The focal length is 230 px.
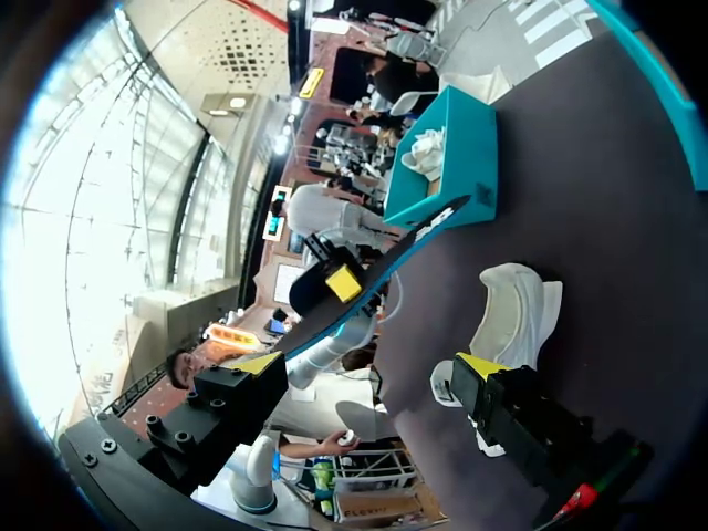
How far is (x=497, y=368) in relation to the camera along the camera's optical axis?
81mm

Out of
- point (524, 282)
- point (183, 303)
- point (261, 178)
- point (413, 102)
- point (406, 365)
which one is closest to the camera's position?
point (524, 282)

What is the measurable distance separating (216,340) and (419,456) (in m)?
5.103

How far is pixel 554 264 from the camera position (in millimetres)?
267

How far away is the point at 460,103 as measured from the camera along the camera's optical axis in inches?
15.14

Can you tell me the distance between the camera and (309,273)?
309mm

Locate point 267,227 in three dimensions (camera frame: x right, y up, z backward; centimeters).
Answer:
(-326.9, 142.6, -680.0)

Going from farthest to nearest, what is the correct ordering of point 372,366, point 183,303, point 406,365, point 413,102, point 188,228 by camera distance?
point 188,228 → point 183,303 → point 413,102 → point 372,366 → point 406,365

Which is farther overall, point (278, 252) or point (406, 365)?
point (278, 252)

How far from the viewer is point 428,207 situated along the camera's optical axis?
462mm

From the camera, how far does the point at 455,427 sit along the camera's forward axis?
1.279 feet

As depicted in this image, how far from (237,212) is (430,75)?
6399 millimetres

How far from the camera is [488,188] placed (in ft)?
1.331

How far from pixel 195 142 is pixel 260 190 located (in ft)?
9.474

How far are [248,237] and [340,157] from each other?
166.66 inches

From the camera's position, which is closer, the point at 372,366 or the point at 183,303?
the point at 372,366

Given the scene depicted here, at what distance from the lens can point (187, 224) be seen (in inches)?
182.15

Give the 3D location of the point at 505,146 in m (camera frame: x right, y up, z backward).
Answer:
(0.293, 0.273, -0.391)

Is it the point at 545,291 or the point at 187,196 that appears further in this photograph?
the point at 187,196

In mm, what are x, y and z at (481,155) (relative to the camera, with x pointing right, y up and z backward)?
(231, 242, -399)

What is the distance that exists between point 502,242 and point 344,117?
22.193 ft

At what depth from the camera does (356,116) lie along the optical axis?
3.914 meters

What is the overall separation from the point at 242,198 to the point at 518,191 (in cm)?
712.2
